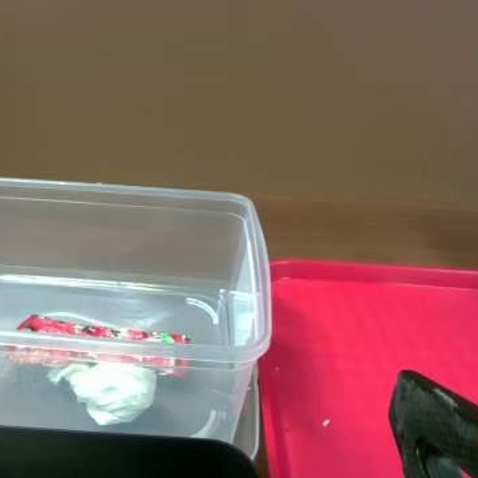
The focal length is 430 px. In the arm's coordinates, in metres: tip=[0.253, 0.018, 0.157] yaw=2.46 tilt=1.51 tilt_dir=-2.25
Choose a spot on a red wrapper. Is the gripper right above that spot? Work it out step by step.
Red wrapper: at (41, 356)
Spot straight below the gripper: below the picture
Offset right in the picture ≈ -0.066 m
Offset up in the picture ≈ 0.087 m
Picture right, in the arm's axes = (cos(yaw), sin(yaw)) = (cos(2.46), sin(2.46)) = (-0.777, 0.630)
Picture up, in the arm's axes = (-sin(yaw), cos(yaw)) = (-0.630, -0.777)
Move = offset right · picture right + offset up · picture up = -0.066 · (-0.777, 0.630) + 0.087 · (-0.630, -0.777) = (-0.004, -0.109) m
Goal = tip + move = (0.253, 0.018) + (-0.004, -0.109) = (0.249, -0.091) m
Length of the move = √((-0.004)² + (-0.109)²) = 0.109 m
Lined up (within 0.02 m)? 0.109 ≥ 0.02, so no
